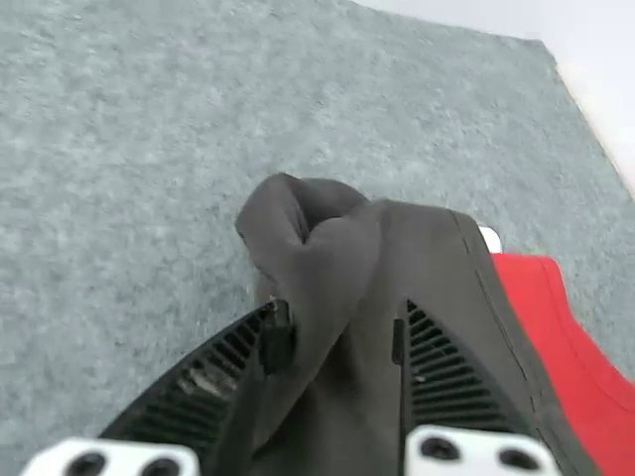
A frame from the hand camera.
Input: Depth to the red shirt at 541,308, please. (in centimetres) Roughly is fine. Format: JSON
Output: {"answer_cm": 26}
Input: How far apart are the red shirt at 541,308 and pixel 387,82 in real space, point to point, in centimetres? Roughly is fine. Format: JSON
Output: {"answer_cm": 18}
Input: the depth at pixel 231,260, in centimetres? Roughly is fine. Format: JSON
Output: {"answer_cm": 22}
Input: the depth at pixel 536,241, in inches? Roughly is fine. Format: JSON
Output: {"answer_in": 13}
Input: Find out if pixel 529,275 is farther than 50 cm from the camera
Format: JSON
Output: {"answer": false}
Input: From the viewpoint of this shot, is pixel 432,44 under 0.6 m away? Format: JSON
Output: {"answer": true}
